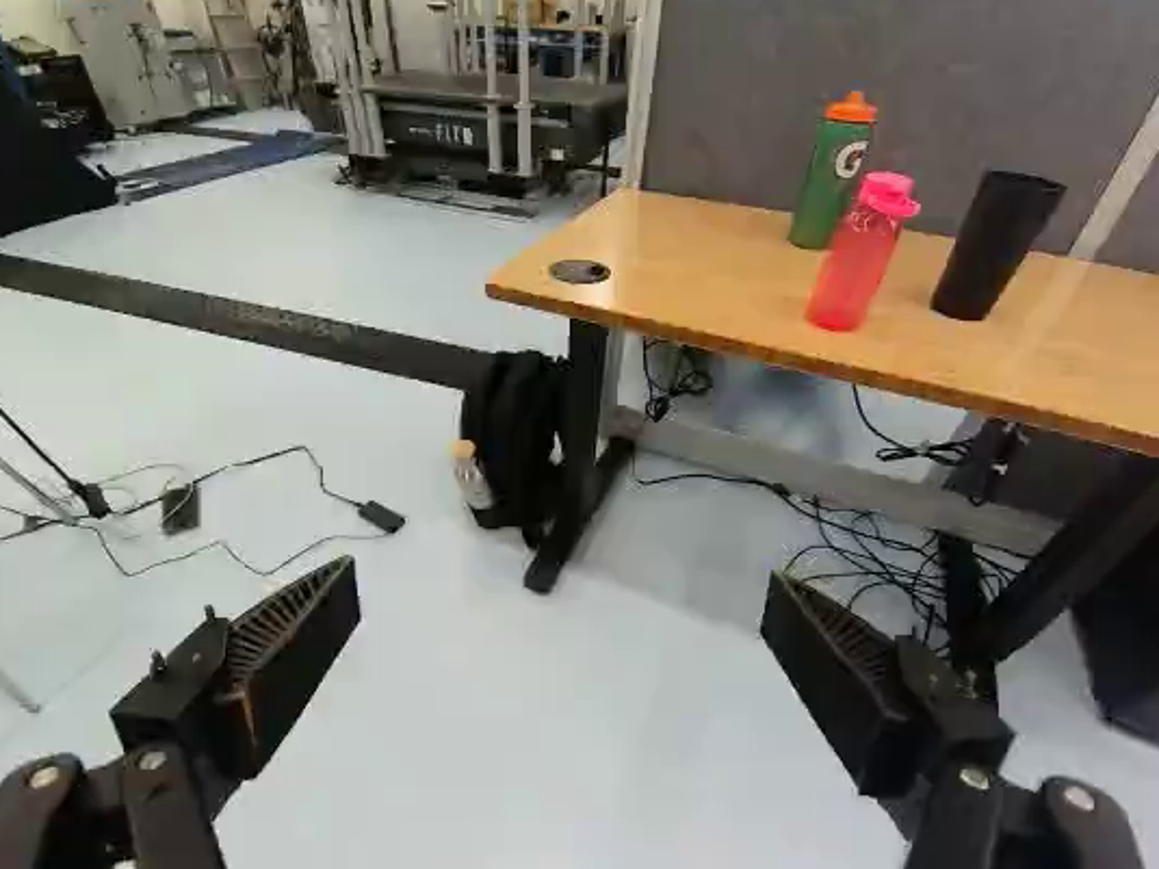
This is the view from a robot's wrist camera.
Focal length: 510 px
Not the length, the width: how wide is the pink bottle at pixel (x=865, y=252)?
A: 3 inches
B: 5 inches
A
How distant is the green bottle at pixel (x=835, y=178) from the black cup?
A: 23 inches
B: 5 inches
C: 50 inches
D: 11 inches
D
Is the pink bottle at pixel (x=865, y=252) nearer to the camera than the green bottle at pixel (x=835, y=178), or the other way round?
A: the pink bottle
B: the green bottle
A
